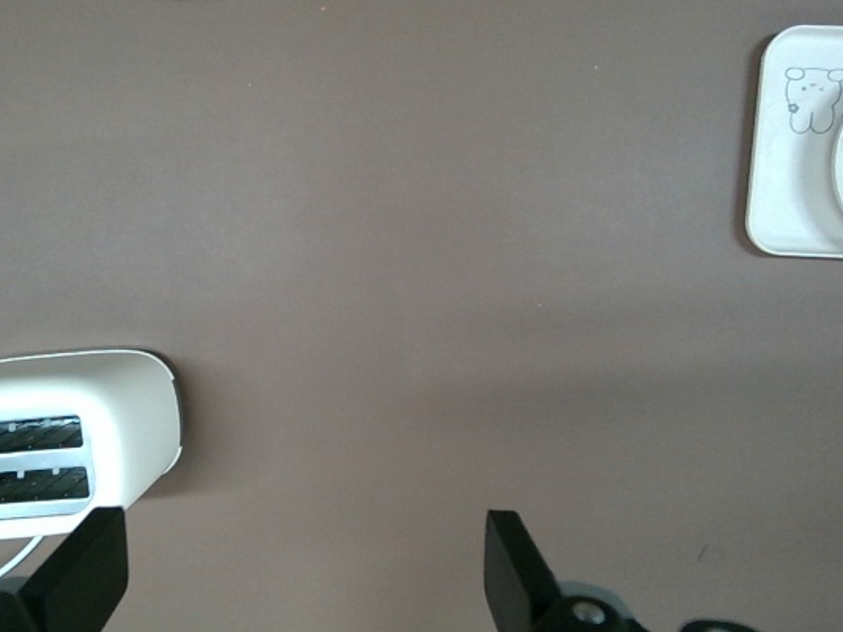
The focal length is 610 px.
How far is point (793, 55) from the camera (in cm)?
59.3
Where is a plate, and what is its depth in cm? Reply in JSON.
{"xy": [796, 194], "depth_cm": 60.4}
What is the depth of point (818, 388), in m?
0.617
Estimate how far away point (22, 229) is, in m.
0.617
